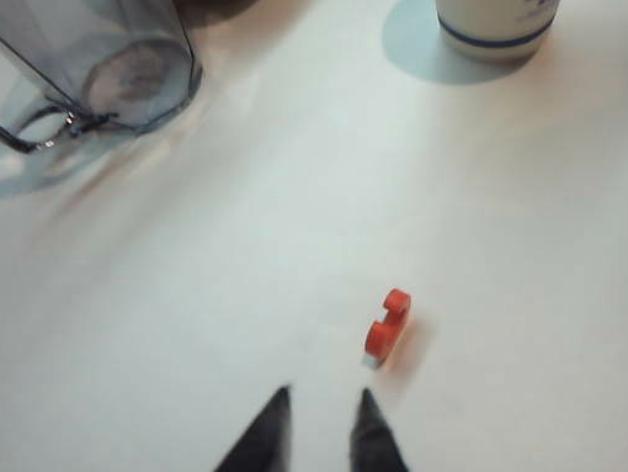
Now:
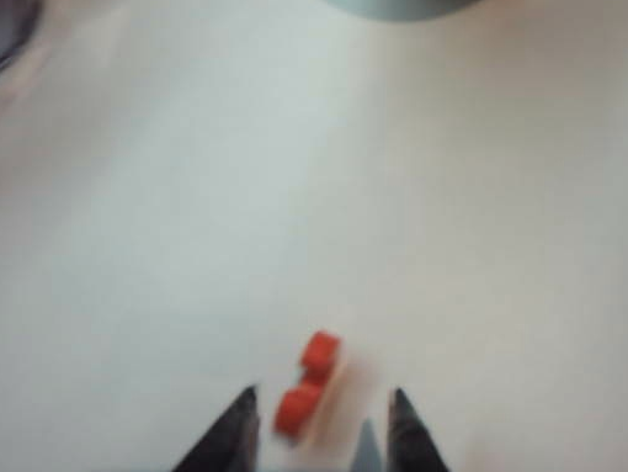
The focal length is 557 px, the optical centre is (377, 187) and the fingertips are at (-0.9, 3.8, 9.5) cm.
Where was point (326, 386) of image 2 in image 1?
[401, 326]
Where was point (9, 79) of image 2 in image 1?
[181, 121]
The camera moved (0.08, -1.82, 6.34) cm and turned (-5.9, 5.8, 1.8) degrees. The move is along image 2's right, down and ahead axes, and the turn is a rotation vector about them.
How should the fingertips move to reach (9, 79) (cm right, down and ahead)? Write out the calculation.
In image 1: (181, 121)
Lens distortion: small
Without the rotation = (181, 121) rotated by (5.9, -5.8, -1.8) degrees = (108, 65)
Parallax in x = 108 - 9 = 99 px
Pixels from centre = 108 - 377 = -269 px
Depth = (focal length × move right - pixels from centre × move ahead) / parallax = (557 × 0.08 - (-269) × 6.34) / 99 = (44.56 - (-1705.46)) / 99 = 1750.02 / 99 = 17.7 cm
Right of the camera = (x - centre x) × depth / focal length = (9 - 377) × 17.7 / 557 = -11.7 cm
Down from the camera = (y - centre y) × depth / focal length = (79 - 187) × 17.7 / 557 = -3.4 cm
Offset = (right, down, depth) - fingertips = (-11.7, -3.4, 17.7) - (-0.9, 3.8, 9.5) = (-10.8, -7.2, 8.2) cm
Between the fingers? no
